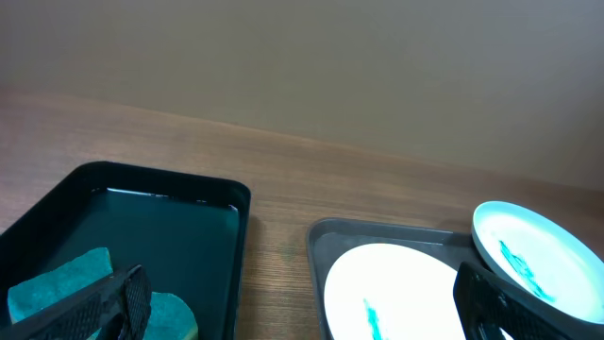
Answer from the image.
- gripper advance to level with the pale-blue plate seen at (x=533, y=264) (inches): 9.3
- side offset the pale-blue plate seen at (x=533, y=264) (inches; positive means right): +12.1
